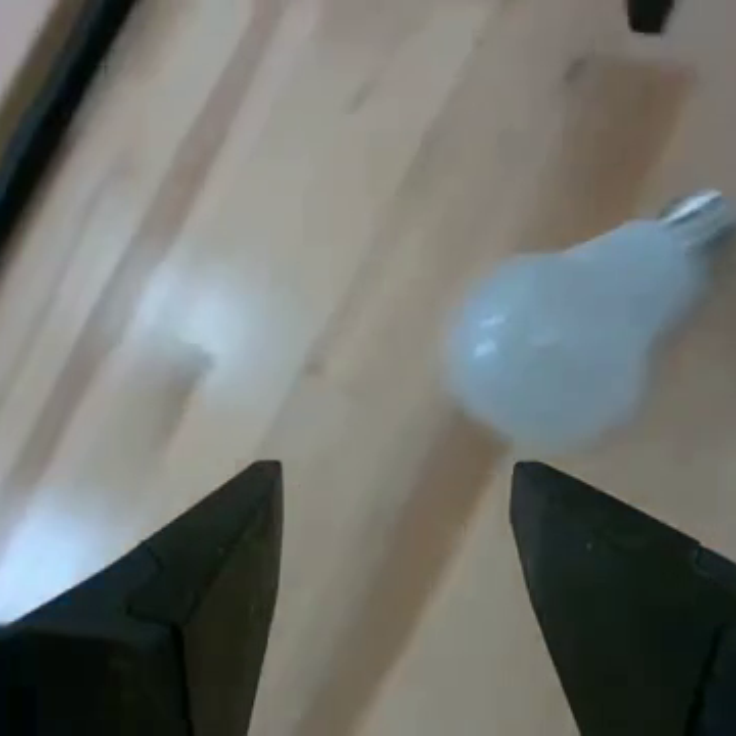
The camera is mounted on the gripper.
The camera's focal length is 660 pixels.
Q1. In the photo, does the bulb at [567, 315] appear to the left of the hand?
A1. No.

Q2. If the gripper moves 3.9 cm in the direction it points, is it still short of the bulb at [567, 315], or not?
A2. Yes.

